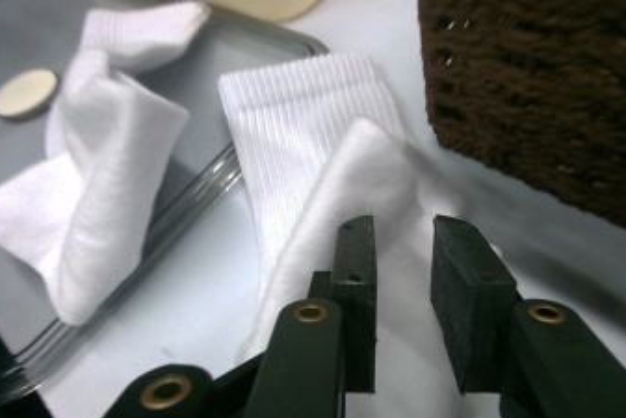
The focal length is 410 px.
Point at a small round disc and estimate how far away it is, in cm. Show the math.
Position in the image: (23, 97)
Endpoints: (4, 116), (49, 71)
Size in the image = √((49 − 4)² + (116 − 71)²) = 64 px
Physical size ≈ 3.4 cm
Distance from the camera = focal length × physical size ÷ size in the image = 410 × 3.4 ÷ 64 = 21.8 cm
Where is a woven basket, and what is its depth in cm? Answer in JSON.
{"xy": [595, 95], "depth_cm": 10.5}
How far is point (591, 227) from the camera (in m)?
0.134
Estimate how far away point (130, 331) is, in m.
0.139
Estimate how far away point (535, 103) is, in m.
0.118
